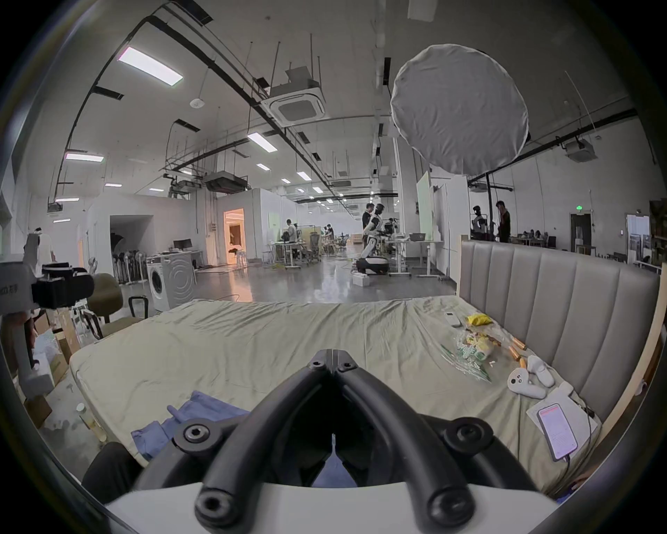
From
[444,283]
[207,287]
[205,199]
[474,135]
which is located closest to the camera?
[474,135]

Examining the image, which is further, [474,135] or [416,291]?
[416,291]

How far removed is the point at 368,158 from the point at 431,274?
186.65 inches

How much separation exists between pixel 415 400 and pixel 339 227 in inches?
248.27

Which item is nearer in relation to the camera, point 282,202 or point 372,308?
point 372,308

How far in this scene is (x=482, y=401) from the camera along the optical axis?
0.318 m

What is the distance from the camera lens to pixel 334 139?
5359mm

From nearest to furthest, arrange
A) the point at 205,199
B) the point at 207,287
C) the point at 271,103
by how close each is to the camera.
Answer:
1. the point at 271,103
2. the point at 207,287
3. the point at 205,199

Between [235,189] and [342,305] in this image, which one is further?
[235,189]

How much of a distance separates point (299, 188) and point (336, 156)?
5.673 feet

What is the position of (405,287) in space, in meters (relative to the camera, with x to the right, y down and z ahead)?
(1.119, 0.323, 2.924)

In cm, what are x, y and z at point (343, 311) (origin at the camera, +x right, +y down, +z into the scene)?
(5.2, 23.1, 101.6)

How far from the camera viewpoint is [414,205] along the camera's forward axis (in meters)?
4.924

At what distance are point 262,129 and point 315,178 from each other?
272.2 centimetres

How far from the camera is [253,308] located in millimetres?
1093

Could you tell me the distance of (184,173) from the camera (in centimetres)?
461.3

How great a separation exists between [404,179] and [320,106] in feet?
10.878

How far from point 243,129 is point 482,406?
6196mm

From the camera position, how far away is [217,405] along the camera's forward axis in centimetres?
37.1

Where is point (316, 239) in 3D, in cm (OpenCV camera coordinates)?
(-52.6, -84.5, 609.6)

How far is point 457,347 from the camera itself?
55.3 centimetres

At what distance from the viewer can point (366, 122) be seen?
452.7cm

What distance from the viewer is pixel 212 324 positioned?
2.814 feet
